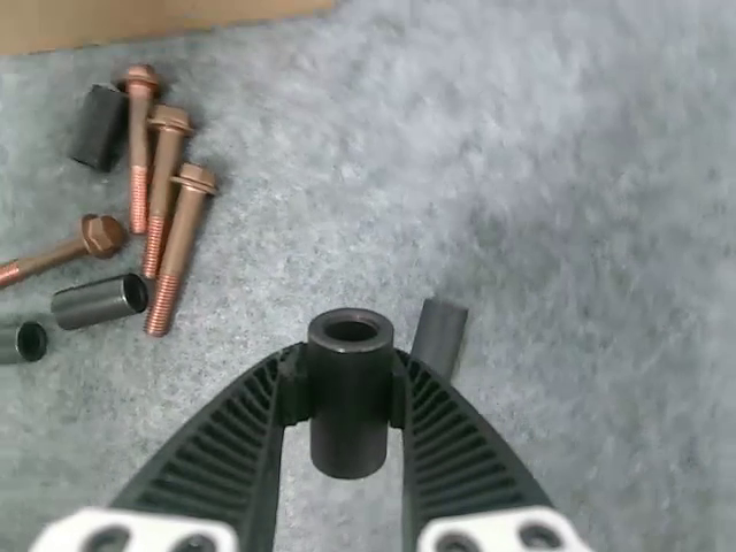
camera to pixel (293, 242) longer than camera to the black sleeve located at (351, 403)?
Yes.

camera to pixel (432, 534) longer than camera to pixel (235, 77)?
No.

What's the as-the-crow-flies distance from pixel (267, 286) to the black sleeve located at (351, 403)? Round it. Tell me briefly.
Just about 5 in.

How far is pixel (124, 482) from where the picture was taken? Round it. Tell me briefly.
Its depth is about 9 in.

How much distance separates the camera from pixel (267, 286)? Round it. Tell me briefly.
It's 9 in away.

